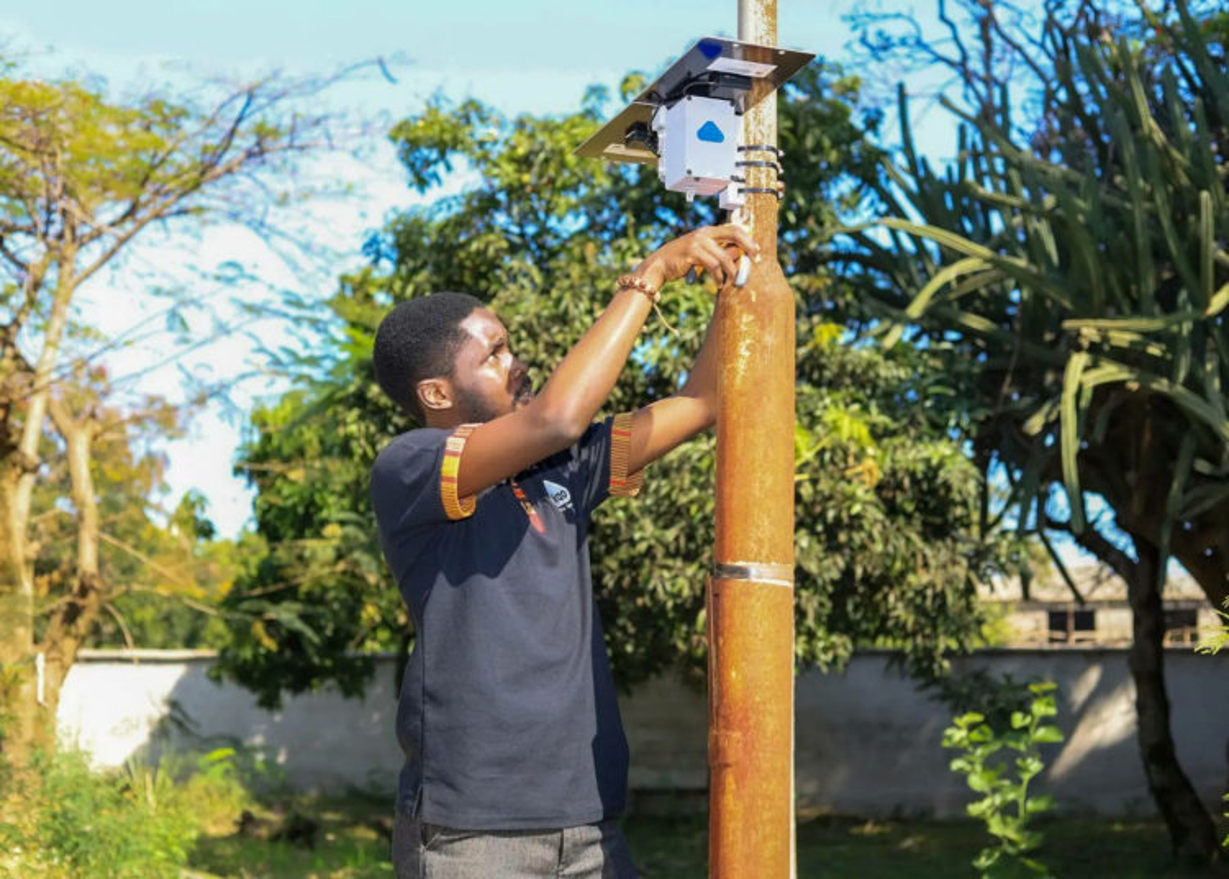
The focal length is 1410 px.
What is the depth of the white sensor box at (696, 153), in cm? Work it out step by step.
Edge pixels: (689, 96), (689, 198)
Real size: about 16.6 cm
Apparent size = 198 - 96 = 102 px
Depth = focal length * real size / apparent size = 1410 * 16.6 / 102 = 229.5 cm
